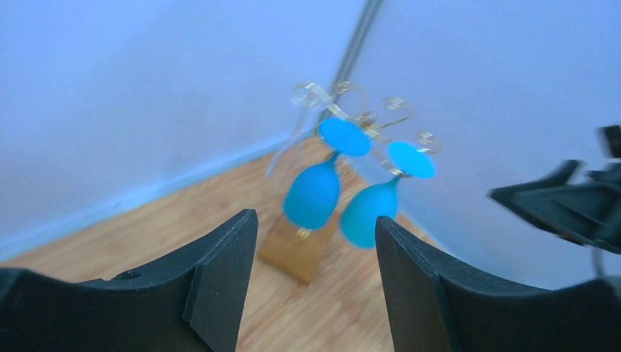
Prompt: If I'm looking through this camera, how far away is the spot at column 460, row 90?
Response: 740 millimeters

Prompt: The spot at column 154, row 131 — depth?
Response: 589 millimeters

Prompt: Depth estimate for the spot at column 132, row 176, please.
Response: 621 millimeters

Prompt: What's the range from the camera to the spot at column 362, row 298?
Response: 665 millimeters

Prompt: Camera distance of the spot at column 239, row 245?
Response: 118 millimeters

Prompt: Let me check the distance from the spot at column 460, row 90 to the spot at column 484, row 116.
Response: 83 millimeters

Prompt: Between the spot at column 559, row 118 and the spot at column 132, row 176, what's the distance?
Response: 868 millimeters

